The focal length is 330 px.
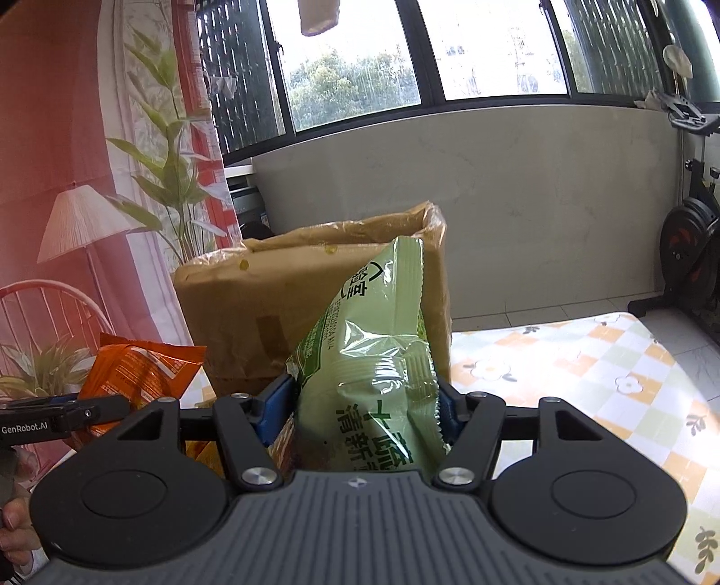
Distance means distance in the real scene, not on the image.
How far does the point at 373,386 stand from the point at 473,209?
146.5cm

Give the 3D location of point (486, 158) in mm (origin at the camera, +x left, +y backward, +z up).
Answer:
(-563, -1304, 607)

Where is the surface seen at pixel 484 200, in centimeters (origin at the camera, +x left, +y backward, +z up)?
(-56.8, -138.0, 42.8)

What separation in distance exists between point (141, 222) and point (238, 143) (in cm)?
127.7

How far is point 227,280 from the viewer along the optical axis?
1.027 feet

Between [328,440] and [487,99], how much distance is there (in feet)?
5.48

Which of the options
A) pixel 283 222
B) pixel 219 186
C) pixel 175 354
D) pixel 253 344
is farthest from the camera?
pixel 283 222

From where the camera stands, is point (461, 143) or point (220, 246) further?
point (461, 143)

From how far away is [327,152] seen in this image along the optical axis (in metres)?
1.44

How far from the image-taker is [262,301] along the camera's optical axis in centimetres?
31.3

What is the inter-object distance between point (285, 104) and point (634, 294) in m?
2.10

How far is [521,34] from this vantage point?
112.3 cm

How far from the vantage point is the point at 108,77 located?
1.562ft

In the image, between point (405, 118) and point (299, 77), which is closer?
point (405, 118)

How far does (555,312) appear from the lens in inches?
56.73

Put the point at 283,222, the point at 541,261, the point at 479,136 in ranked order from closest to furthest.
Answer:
the point at 479,136
the point at 541,261
the point at 283,222

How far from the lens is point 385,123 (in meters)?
1.34

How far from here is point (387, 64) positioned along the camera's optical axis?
134.7 centimetres

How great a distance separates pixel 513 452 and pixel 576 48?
1.89 meters

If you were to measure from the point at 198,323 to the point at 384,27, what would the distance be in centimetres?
166.8

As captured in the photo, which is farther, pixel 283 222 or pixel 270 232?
pixel 283 222

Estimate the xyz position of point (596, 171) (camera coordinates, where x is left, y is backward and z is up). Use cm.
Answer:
(-111.2, -118.5, 58.4)

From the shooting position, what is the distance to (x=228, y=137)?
1.67 metres
